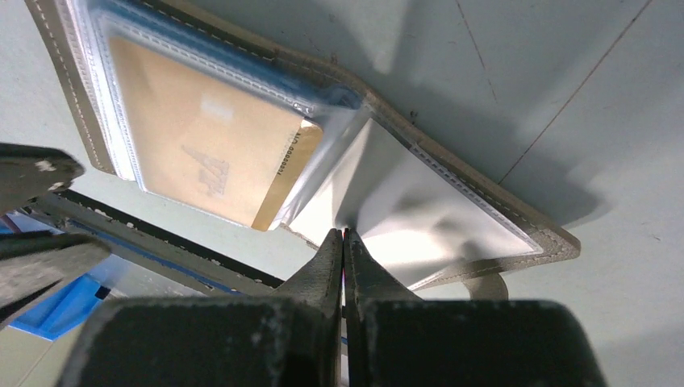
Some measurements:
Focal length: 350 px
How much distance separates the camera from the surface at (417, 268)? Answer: Maybe 5.7in.
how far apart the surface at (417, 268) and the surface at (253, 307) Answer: Approximately 4.7in.
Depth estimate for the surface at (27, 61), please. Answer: 5.5in, roughly.
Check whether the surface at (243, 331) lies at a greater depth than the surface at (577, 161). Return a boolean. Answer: False
